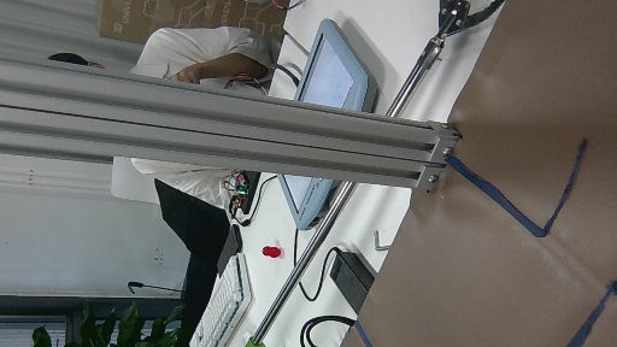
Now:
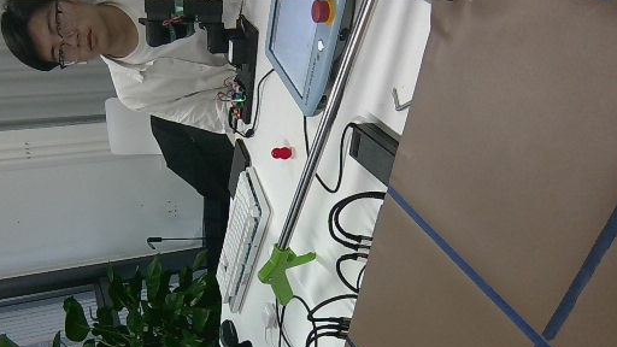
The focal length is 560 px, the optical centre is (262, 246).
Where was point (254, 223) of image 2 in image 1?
[235, 306]
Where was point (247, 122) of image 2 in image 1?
[246, 212]
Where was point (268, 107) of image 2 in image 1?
[266, 207]
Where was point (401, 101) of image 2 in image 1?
[381, 243]
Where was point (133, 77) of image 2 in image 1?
hidden
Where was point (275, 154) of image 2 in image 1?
[265, 252]
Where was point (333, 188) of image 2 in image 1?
[311, 297]
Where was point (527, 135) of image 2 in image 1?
[469, 319]
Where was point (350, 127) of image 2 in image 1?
[334, 250]
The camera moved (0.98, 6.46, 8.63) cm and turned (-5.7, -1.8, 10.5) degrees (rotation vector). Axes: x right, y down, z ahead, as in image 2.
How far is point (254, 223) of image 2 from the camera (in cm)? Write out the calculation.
Match in image 1: (235, 306)
Lens distortion: small
With the camera's turn undone = (235, 306) rotated by (5.7, 1.8, -10.5) degrees = (259, 253)
Parallax in y = 253 − 223 = 30 px
Pixels from centre = 253 − 246 = 7 px
Depth = (focal length × move down − pixels from centre × move ahead) / parallax = (560 × 6.46 − 7 × 8.63) / 30 = (3617.6 − 60.41) / 30 = 3557.19 / 30 = 118.6 cm
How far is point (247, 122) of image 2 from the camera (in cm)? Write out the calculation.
Match in image 1: (246, 212)
Lens distortion: small
With the camera's turn undone = (246, 212) rotated by (5.7, 1.8, -10.5) degrees = (252, 158)
Parallax in y = 158 − 122 = 36 px
Pixels from centre = 158 − 246 = -88 px
Depth = (focal length × move down − pixels from centre × move ahead) / parallax = (560 × 6.46 − (-88) × 8.63) / 36 = (3617.6 − (-759.44)) / 36 = 4377.04 / 36 = 121.6 cm
